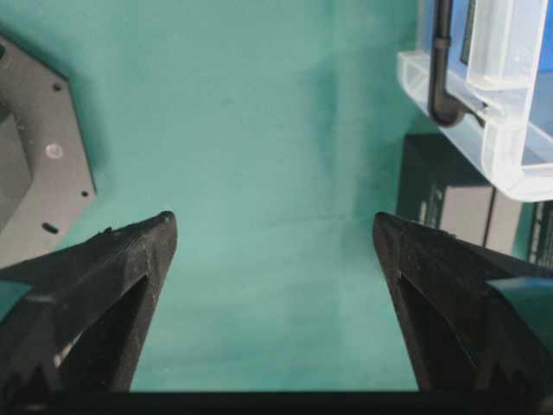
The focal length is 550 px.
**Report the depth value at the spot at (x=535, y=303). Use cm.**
approximately 9.2 cm

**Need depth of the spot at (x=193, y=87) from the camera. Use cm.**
approximately 38.6 cm

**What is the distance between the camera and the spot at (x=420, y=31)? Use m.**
approximately 0.383 m

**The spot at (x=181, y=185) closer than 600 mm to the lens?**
yes

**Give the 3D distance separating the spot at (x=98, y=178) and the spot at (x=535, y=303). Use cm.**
approximately 36.4 cm

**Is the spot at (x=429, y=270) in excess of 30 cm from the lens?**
no

